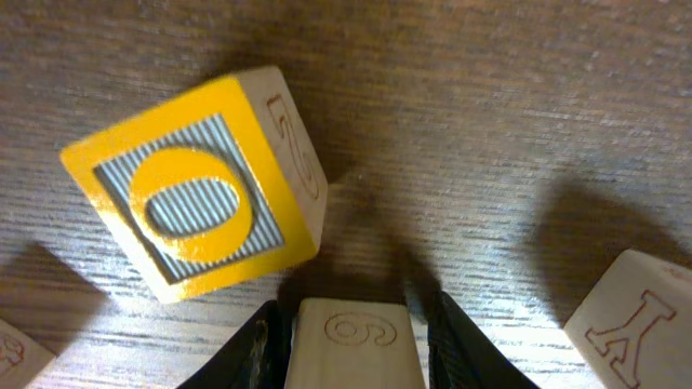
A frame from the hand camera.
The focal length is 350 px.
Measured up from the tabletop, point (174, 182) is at 3 cm.
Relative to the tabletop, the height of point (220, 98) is 3 cm.
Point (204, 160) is 3 cm above the tabletop.
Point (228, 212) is 3 cm above the tabletop.
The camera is 8 cm above the tabletop.
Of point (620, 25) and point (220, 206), point (620, 25) is lower.
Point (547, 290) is 0 cm above the tabletop.
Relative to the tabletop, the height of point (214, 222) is 3 cm.
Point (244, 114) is 3 cm above the tabletop.
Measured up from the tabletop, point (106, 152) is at 3 cm.
